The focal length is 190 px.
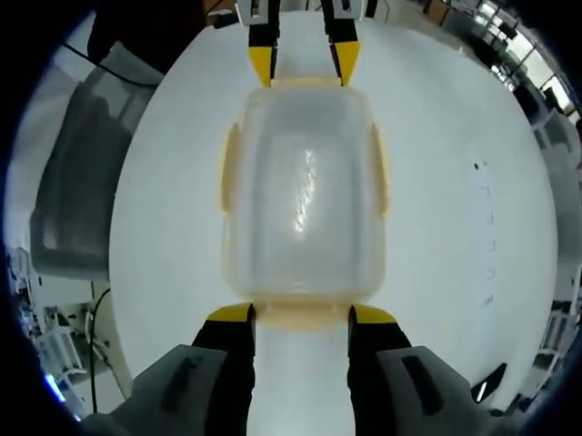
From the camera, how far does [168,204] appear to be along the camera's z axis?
0.20 m

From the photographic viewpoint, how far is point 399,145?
20.1 cm

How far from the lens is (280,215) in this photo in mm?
161

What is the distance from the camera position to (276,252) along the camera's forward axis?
155 millimetres

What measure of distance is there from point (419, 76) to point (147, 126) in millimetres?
492

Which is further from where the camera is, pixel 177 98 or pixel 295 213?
pixel 177 98

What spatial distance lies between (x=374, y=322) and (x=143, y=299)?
0.889 ft

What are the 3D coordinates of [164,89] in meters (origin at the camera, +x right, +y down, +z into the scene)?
(-0.262, -0.256, 0.237)

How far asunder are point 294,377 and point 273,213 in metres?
0.18

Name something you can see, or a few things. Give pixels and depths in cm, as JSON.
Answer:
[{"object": "container", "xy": [302, 194], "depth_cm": 16.5}]

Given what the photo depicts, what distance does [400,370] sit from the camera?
0.04 metres

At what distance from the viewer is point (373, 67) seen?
0.746 feet

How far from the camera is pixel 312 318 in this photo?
4.35 inches

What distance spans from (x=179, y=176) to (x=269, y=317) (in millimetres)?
198

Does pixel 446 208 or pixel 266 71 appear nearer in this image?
pixel 266 71

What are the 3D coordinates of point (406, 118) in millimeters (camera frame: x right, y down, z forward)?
(147, -141, 208)

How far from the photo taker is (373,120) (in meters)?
0.21

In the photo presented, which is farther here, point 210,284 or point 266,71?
point 210,284
